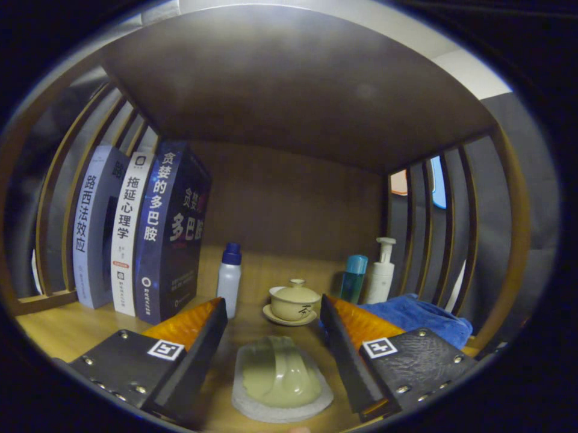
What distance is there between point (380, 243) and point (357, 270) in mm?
95

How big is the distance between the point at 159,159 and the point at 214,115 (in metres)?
0.153

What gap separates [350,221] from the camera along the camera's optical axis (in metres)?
0.417

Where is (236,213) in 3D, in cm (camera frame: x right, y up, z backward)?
(-10.0, 0.8, -36.9)

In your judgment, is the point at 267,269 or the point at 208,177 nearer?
the point at 208,177

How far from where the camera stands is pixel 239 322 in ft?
0.835

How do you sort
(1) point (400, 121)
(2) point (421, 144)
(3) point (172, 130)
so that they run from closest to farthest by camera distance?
1. (1) point (400, 121)
2. (2) point (421, 144)
3. (3) point (172, 130)

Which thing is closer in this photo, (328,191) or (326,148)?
(326,148)

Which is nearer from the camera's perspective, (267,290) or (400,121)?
(400,121)

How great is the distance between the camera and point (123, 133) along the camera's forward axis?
0.190 meters

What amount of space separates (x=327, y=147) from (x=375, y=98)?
0.571 feet

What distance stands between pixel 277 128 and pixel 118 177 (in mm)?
275

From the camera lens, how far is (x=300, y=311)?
10.05 inches

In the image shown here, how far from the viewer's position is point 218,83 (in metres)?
0.198

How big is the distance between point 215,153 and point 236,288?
30.8 centimetres

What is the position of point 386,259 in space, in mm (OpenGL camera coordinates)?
(187, -91, -336)

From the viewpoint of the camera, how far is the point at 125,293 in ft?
0.534

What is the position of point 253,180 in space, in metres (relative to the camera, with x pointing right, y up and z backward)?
(-0.071, 0.083, -0.385)

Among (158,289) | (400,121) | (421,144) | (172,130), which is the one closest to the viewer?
(158,289)

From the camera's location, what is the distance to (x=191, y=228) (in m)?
0.277

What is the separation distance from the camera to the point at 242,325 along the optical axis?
244 millimetres

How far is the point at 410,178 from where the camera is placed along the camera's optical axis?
357 mm

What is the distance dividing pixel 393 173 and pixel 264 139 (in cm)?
30.9
